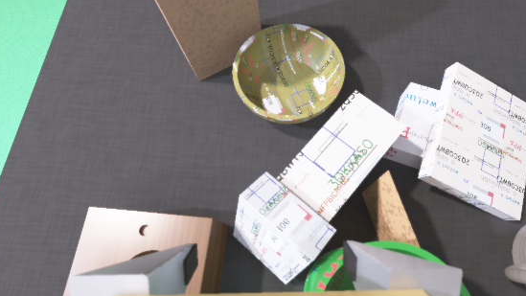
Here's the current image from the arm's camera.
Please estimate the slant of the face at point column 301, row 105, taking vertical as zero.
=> 90°
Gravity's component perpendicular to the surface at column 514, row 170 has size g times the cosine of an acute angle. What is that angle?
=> 18°
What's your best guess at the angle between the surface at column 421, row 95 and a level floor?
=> 0°
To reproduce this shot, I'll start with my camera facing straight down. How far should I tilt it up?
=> 23°
